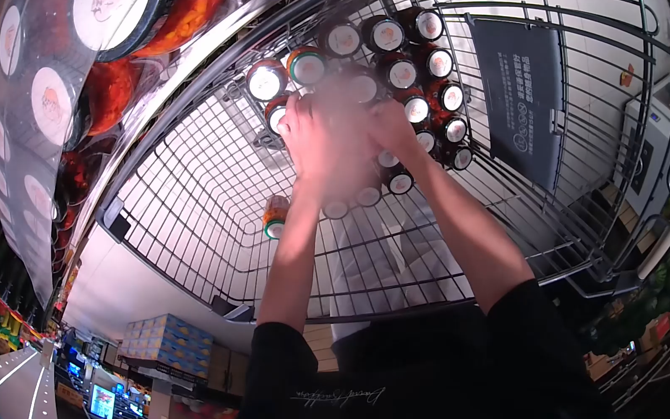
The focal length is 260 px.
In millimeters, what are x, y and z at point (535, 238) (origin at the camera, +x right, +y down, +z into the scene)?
(366, 57, 367)

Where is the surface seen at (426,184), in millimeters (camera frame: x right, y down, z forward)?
(121, -33, 328)

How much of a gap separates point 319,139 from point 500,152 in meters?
0.33

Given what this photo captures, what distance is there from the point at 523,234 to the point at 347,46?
0.45m

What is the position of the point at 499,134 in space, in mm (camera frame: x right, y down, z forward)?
(291, -130, 376)

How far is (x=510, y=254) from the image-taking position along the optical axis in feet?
0.73

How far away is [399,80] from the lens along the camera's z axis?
1.281 ft

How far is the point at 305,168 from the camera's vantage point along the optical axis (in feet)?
1.34

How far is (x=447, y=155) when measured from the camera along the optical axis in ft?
1.72

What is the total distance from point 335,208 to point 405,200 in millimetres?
152

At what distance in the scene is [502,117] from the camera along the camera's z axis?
34.2 cm

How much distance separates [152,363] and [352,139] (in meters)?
3.56

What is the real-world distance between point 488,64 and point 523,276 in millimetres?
302

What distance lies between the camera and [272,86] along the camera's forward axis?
1.192 ft

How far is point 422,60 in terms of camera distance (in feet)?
1.36

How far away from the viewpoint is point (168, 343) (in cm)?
241.7

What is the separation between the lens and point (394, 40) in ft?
1.12
